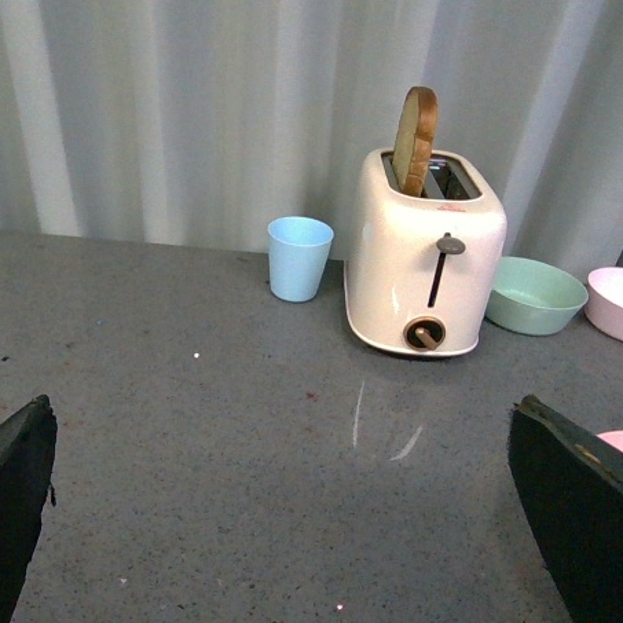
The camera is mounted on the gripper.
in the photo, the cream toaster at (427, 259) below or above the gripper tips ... above
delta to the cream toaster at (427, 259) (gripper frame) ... 6.7 inches right; 5.8 inches down; 14.6 inches forward
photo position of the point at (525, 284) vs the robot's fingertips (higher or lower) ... higher
